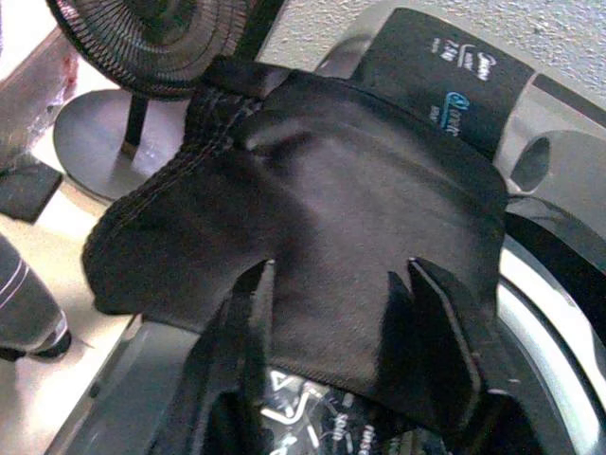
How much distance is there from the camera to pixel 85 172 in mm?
895

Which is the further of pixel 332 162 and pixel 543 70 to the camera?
pixel 543 70

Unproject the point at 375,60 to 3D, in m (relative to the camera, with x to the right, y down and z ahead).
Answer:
(0.045, -0.098, 0.234)

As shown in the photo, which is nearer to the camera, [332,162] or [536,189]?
[332,162]

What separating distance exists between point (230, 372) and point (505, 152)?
22.6 cm

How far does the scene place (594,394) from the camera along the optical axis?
30.9cm

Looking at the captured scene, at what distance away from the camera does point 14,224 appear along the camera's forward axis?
816mm

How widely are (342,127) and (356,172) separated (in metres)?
0.024

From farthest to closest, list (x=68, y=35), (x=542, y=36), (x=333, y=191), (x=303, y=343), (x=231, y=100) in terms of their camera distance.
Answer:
(x=68, y=35), (x=542, y=36), (x=231, y=100), (x=333, y=191), (x=303, y=343)

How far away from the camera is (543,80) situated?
26.9 centimetres

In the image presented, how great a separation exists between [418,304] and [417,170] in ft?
0.258

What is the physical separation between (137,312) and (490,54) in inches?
10.62

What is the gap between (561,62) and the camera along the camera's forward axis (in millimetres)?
412

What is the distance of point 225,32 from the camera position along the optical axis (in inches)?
24.13

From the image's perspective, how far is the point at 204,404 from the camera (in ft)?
0.215

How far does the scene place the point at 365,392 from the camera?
4.09 inches

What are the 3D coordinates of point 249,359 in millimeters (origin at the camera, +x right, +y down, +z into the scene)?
(-11, 28, 77)

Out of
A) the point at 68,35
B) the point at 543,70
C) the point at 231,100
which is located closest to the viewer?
the point at 231,100

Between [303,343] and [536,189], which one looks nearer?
[303,343]

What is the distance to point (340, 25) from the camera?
44.9 centimetres

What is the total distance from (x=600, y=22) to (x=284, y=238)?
44.1cm

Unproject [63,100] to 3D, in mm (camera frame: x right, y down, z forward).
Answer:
(-578, -290, 923)
